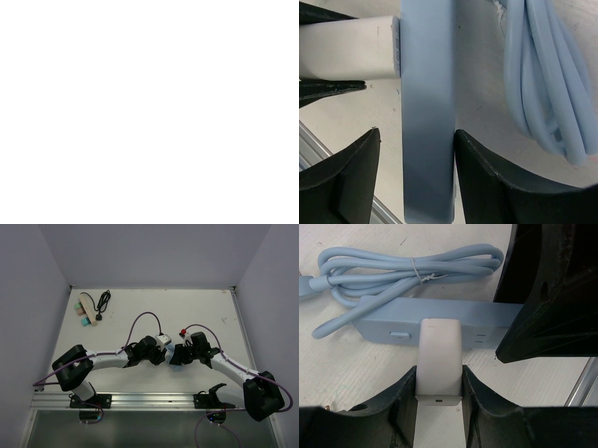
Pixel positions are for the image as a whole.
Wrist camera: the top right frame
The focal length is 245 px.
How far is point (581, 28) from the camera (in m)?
0.120
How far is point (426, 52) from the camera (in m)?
0.120
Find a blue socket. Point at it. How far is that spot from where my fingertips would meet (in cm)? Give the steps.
Where the fingertips would meet: at (416, 134), depth ≈ 14.9 cm
Blue socket: at (426, 107), depth ≈ 12.5 cm
Ahead = object depth - fingertip depth = 12.5 - 14.9 = -2.4 cm
Right of the fingertips ≈ 0.6 cm
Down from the fingertips ≈ -1.7 cm
Total distance = √(ahead² + right² + down²) = √((-2.4)² + 0.6² + (-1.7)²) = 3.0 cm
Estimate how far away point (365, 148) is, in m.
0.111
